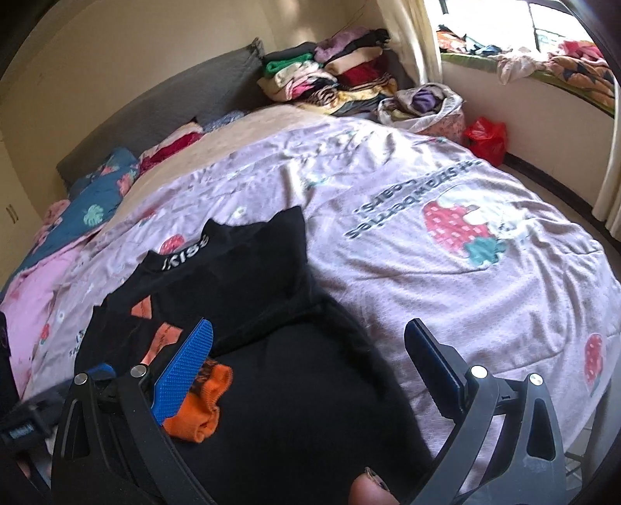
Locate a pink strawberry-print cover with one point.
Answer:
(446, 241)

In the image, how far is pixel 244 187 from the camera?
468 mm

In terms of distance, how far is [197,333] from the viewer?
0.305 feet

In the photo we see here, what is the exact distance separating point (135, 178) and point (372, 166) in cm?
149.4

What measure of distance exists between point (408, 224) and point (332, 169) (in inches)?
8.26

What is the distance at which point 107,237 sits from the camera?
1.640 ft

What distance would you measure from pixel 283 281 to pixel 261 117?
1.251m

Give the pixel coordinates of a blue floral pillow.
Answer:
(97, 187)

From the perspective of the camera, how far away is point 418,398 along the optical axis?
13.3 centimetres

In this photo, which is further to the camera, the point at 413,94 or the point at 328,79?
the point at 328,79

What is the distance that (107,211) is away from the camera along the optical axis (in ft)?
2.639

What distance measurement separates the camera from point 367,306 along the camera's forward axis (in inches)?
7.65

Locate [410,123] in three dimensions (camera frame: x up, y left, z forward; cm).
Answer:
(72.5, -56.1, 108.8)

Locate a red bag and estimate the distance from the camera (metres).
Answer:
(487, 136), 0.932 metres

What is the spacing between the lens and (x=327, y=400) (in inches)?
5.73

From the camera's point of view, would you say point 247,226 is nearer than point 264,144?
Yes

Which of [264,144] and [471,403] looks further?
[264,144]

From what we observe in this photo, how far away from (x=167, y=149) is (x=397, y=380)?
1.766 metres

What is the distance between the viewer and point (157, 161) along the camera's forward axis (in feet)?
4.311

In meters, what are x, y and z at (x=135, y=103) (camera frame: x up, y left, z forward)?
(1.250, 1.437, 1.278)
